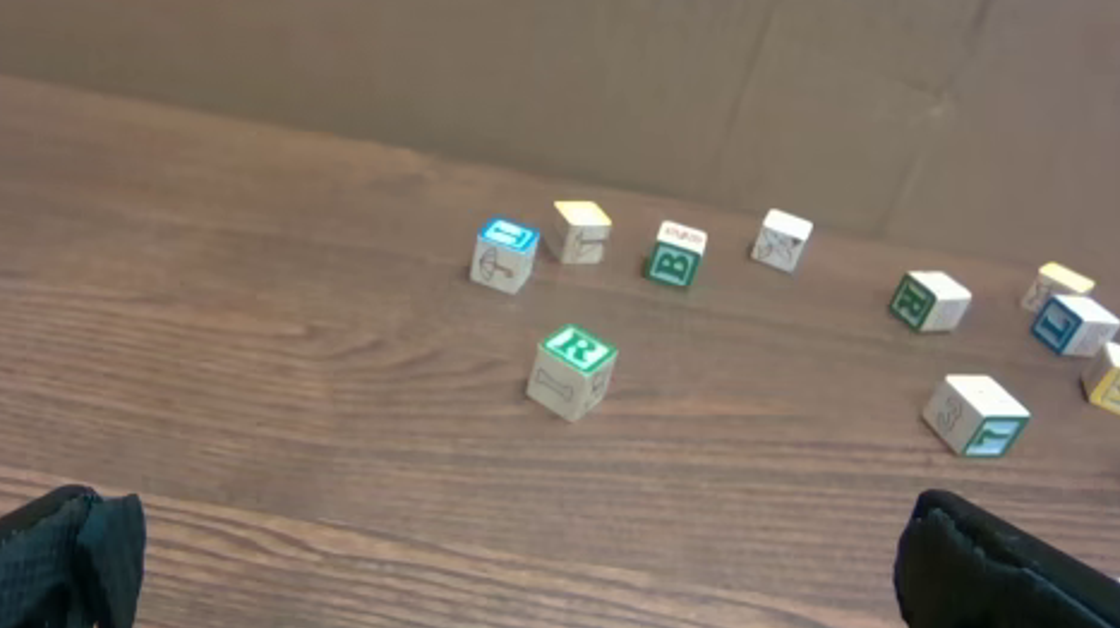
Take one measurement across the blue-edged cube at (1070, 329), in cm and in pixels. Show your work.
Real size ≈ 4.2 cm
Endpoints: (1055, 350), (1095, 299)
Size in the image = √((1095 − 1055)² + (350 − 299)²) = 65 px
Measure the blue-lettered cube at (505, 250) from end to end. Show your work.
Real size ≈ 3.8 cm
Endpoints: (494, 285), (514, 224)
Size in the image = √((514 − 494)² + (285 − 224)²) = 64 px
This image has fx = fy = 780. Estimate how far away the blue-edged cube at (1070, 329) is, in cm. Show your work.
Depth = focal length × real size ÷ size in the image = 780 × 4.2 ÷ 65 = 50.4 cm
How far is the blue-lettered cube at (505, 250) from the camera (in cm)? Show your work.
Depth = focal length × real size ÷ size in the image = 780 × 3.8 ÷ 64 = 46.3 cm
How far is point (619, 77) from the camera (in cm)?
58.5
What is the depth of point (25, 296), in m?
0.380
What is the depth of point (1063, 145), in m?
0.580
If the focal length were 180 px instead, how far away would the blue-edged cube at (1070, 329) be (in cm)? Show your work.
Depth = focal length × real size ÷ size in the image = 180 × 4.2 ÷ 65 = 11.6 cm
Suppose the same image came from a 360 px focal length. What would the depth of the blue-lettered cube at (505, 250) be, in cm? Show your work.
Depth = focal length × real size ÷ size in the image = 360 × 3.8 ÷ 64 = 21.4 cm
